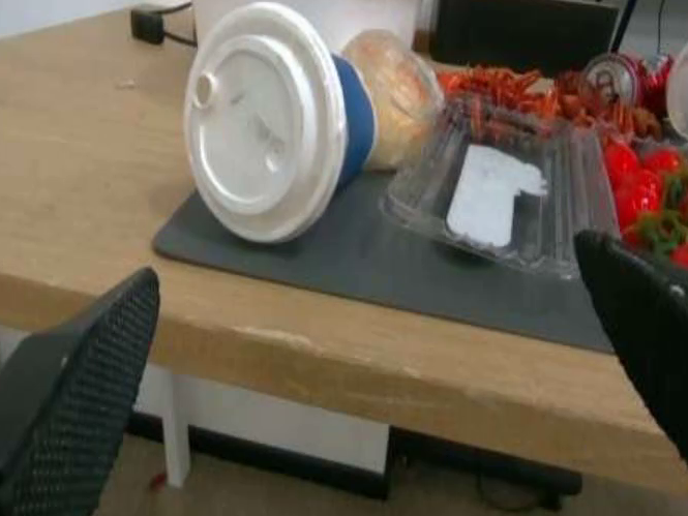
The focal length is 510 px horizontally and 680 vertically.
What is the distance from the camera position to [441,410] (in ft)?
0.669

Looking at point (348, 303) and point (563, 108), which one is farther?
point (563, 108)

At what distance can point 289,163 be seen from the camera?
233mm

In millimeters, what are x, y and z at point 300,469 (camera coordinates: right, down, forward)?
(-92, 341, 1093)

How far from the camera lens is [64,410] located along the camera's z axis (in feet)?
0.262

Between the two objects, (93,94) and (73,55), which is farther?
(73,55)

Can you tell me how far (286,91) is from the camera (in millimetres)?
228

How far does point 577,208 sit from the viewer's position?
289 mm

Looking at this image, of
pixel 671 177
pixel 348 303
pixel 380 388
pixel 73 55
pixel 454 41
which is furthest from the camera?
pixel 454 41

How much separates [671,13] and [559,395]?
2.865 m

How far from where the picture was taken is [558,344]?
0.737 ft

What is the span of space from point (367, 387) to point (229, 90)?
12.3 centimetres

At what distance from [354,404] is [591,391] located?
0.094m

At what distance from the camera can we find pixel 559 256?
25.1 cm

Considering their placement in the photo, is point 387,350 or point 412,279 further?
point 412,279

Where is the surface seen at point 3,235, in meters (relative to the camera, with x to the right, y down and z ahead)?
(-0.169, -0.008, 0.242)

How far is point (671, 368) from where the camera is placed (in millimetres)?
91

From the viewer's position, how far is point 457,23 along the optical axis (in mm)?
655

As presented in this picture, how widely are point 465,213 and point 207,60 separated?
0.152 meters

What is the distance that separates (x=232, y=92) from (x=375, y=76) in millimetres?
122

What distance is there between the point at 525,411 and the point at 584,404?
2.3 centimetres

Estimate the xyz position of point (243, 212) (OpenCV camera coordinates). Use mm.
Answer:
(-48, -16, 242)

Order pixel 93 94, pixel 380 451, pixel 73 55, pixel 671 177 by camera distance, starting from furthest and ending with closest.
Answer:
1. pixel 380 451
2. pixel 73 55
3. pixel 93 94
4. pixel 671 177
